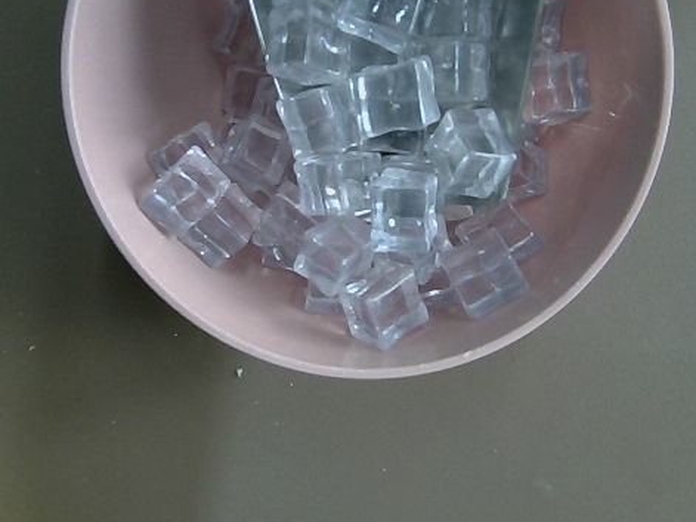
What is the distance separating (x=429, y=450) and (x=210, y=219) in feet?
0.53

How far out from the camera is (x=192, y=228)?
10.16 inches

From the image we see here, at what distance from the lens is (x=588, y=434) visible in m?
0.34

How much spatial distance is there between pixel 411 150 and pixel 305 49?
5.0cm

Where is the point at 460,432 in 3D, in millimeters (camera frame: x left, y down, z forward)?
(-54, 83, 336)

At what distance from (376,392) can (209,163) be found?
0.467 feet

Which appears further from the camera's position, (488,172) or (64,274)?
(64,274)

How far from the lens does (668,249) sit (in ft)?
1.09

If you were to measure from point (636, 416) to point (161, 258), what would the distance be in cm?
24.1

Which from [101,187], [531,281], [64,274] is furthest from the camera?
[64,274]

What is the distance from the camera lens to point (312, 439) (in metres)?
0.33

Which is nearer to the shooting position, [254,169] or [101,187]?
[101,187]

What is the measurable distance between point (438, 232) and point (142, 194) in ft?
0.36

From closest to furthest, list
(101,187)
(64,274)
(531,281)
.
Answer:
(101,187) → (531,281) → (64,274)

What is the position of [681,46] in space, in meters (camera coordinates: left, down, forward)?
(-0.157, -0.101, 0.323)

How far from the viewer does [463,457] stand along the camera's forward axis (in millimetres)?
337

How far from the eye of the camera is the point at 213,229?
26.1 centimetres

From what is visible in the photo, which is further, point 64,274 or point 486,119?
point 64,274

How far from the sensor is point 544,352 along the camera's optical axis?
0.33 meters

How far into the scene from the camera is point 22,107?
0.31m

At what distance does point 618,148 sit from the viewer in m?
0.25

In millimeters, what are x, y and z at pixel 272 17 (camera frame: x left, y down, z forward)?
(26, -84, 232)

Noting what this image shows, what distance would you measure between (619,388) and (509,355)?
0.186 ft
